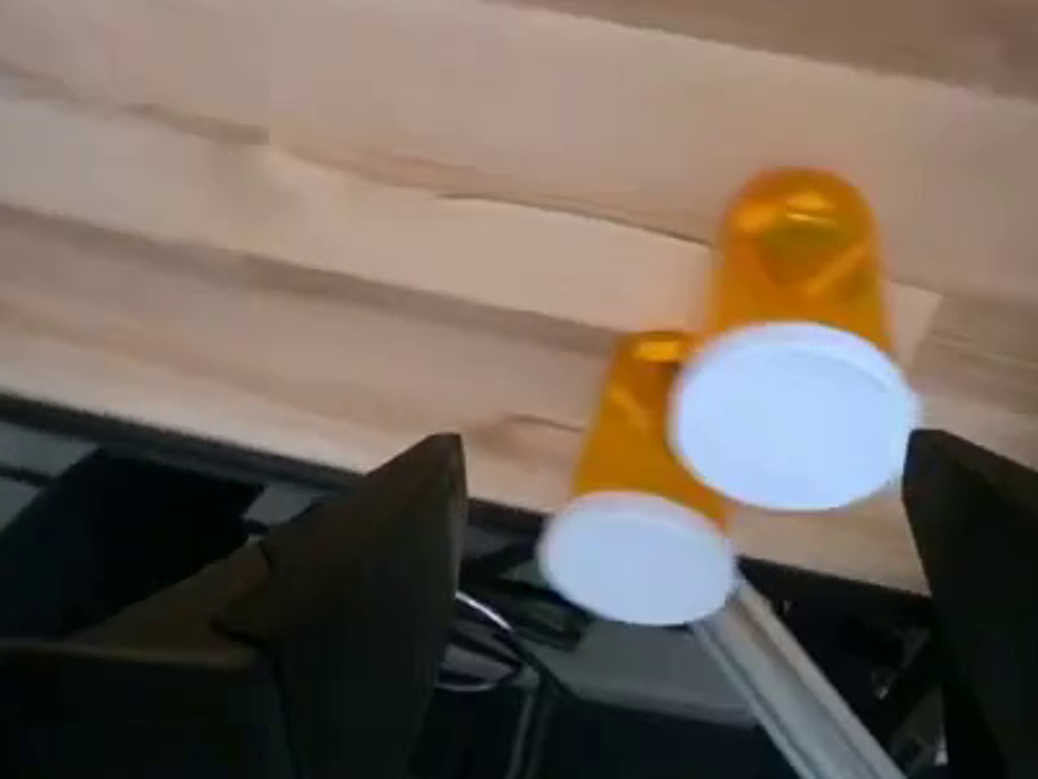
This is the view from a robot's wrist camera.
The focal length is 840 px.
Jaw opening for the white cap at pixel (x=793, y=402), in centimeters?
4.5 centimeters
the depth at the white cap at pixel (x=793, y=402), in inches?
6.1 inches
